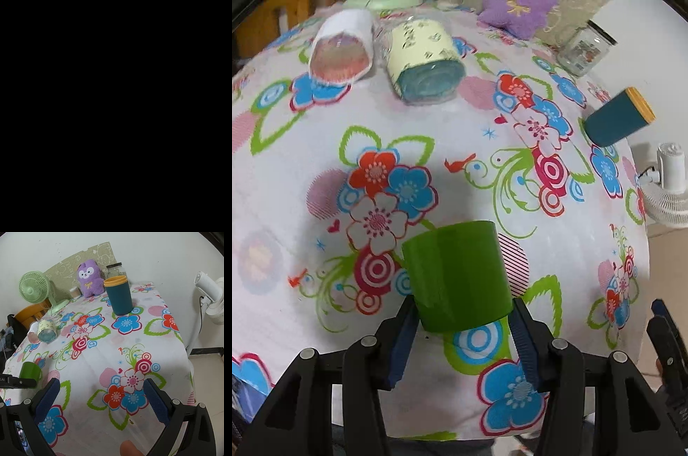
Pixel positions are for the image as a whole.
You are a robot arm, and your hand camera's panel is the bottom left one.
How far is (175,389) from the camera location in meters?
0.13

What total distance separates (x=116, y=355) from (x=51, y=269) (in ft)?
2.37

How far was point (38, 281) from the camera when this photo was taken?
379mm

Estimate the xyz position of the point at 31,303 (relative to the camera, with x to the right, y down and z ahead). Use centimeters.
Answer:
(-70.7, -37.5, 69.7)

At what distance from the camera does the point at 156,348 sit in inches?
7.53

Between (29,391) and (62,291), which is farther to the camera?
(62,291)

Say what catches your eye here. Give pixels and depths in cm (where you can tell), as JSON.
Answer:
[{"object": "green cup", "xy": [30, 370], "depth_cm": 17.3}, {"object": "glass jar", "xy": [116, 271]}, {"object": "patterned glass cup", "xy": [47, 332]}]

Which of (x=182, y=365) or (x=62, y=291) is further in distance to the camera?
(x=62, y=291)

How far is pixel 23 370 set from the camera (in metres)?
0.17

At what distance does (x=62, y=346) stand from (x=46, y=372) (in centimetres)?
9.1

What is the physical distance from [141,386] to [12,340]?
1.20 meters

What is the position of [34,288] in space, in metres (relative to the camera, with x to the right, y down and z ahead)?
(-0.401, -0.310, 0.394)

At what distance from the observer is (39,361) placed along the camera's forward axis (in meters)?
0.27

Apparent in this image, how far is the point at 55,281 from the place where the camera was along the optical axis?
1.855 ft

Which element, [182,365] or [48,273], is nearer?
[182,365]

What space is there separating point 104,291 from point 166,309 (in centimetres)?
37.1

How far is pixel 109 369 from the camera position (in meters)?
0.19

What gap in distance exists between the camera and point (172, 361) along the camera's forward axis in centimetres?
16.2
